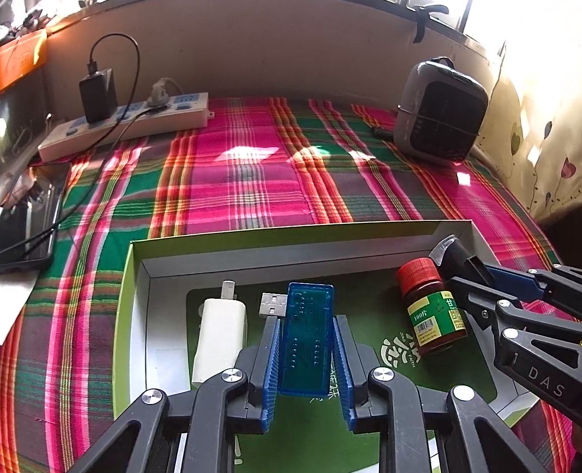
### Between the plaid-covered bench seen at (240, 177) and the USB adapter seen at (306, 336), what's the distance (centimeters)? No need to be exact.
I get 16 centimeters.

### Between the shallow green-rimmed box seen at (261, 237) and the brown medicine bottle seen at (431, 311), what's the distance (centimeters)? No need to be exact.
I get 11 centimeters.

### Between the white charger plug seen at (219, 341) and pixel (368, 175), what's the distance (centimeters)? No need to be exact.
I get 23 centimeters.

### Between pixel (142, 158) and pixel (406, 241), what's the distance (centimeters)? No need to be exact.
I get 27 centimeters.

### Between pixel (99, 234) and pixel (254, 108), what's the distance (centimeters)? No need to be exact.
I get 28 centimeters.

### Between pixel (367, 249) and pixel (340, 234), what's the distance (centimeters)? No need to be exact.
I get 3 centimeters.

